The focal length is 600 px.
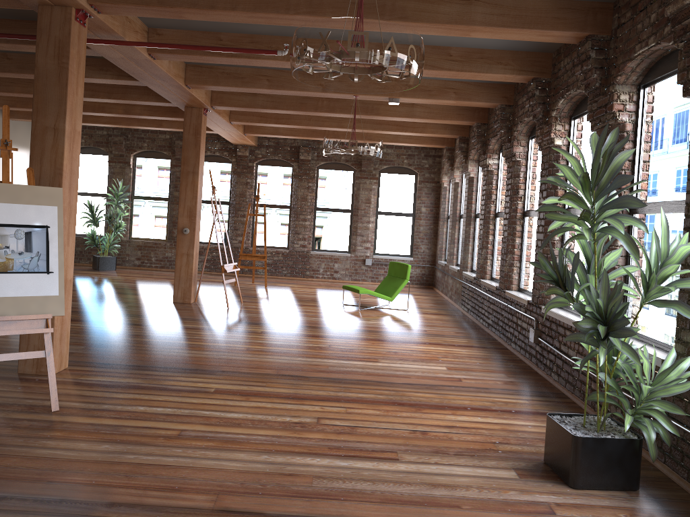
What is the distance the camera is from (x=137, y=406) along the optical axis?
4.37m

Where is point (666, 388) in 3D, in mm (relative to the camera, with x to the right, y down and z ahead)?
(1837, 898, 3409)

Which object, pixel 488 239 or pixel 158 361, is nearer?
pixel 158 361

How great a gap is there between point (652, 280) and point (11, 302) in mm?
4062

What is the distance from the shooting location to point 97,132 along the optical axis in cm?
1416

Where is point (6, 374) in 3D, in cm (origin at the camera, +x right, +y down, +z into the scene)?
(-281, 119, 495)

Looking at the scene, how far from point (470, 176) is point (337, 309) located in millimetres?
3395

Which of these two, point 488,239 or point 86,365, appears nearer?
point 86,365

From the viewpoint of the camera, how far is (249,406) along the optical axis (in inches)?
178

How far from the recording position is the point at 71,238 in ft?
17.0

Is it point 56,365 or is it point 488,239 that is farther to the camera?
point 488,239

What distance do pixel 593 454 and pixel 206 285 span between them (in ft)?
30.8

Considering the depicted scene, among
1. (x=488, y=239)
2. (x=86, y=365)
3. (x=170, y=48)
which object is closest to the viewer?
(x=86, y=365)

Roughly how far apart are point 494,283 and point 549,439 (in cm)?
514

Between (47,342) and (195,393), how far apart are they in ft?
3.87

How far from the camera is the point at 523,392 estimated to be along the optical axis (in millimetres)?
5419

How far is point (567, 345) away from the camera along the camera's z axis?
18.2 ft

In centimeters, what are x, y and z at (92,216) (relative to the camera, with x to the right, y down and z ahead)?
(-566, -33, 1339)

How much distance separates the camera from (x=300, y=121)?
35.4ft

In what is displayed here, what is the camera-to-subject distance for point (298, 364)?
5.93 meters

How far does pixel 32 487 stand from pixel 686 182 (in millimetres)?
4391

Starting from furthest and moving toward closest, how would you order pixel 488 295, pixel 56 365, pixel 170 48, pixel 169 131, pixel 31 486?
pixel 169 131
pixel 488 295
pixel 170 48
pixel 56 365
pixel 31 486

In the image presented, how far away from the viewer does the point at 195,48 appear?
5754 mm
